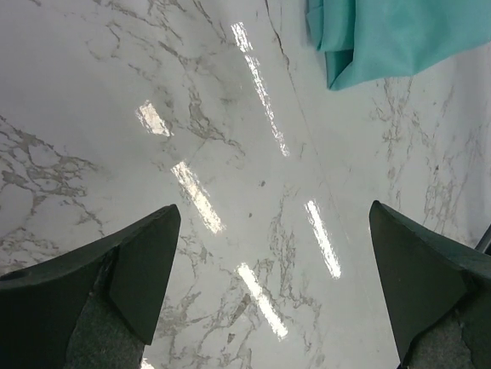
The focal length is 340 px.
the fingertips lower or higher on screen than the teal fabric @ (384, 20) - lower
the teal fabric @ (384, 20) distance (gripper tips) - 158 millimeters
